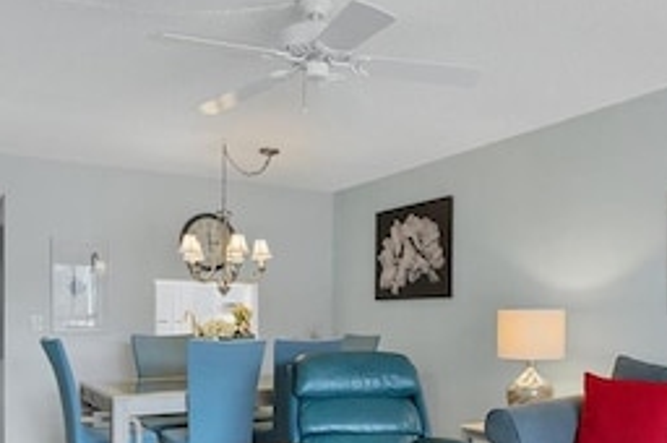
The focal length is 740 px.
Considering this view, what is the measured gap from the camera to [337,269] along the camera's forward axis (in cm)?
698

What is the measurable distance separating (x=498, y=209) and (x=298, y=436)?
2.22 meters

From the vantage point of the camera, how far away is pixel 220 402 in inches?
166

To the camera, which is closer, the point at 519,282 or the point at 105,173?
the point at 519,282

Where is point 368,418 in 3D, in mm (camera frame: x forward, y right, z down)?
(3763, 190, 1035)

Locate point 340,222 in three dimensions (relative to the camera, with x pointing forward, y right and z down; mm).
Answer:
(6964, 79, 39)

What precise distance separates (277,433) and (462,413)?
63.8 inches

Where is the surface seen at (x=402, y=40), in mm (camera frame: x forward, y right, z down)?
(3299, 311, -772)

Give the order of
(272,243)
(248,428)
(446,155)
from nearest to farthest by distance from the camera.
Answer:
(248,428) → (446,155) → (272,243)

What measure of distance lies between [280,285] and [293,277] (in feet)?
0.49

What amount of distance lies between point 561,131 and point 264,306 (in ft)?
10.5

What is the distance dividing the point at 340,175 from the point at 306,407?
9.70 ft

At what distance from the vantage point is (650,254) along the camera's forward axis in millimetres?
3897

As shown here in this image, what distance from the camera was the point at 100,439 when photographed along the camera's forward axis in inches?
172

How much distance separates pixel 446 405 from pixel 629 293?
1.83m

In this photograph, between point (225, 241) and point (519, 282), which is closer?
point (519, 282)

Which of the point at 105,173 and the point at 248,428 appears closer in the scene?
the point at 248,428

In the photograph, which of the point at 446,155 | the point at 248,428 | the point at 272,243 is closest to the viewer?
the point at 248,428

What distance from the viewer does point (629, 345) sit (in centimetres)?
395

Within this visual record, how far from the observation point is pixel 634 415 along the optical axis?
327 cm

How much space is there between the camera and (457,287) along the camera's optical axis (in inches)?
209

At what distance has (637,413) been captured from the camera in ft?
10.7

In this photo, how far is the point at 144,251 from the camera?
610 centimetres
